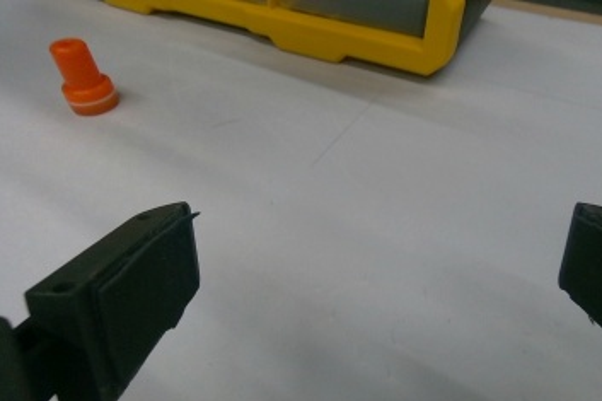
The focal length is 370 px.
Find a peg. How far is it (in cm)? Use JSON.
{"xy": [82, 77], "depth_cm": 20.5}
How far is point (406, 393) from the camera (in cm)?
11.6
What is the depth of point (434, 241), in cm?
15.7
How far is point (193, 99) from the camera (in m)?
0.23
